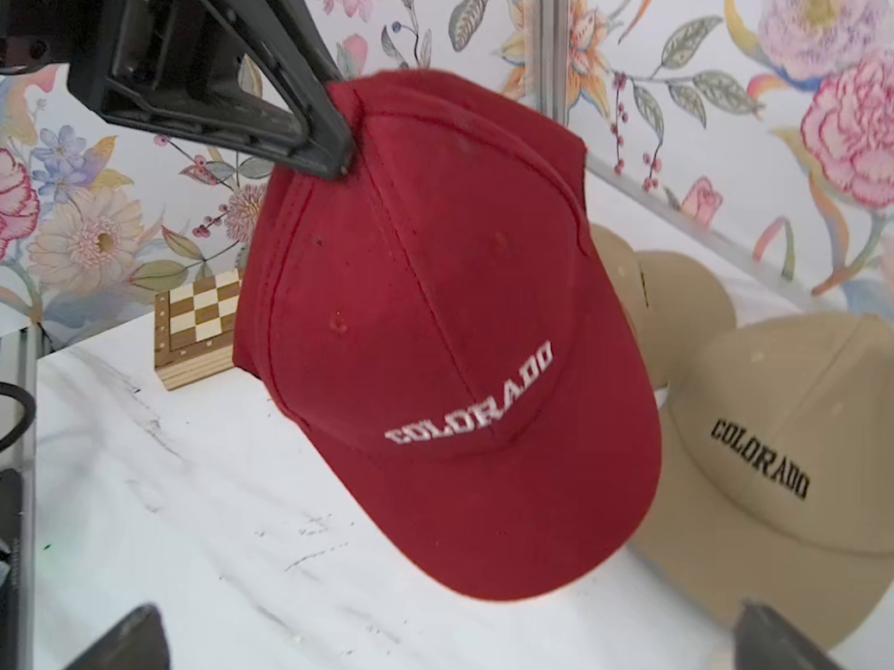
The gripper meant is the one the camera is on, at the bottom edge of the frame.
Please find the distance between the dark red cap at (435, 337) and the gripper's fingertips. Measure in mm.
Approximately 103 millimeters
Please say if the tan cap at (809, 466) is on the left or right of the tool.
Right
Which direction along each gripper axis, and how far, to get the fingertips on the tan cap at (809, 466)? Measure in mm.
Right by 237 millimeters, down by 168 millimeters, forward by 241 millimeters
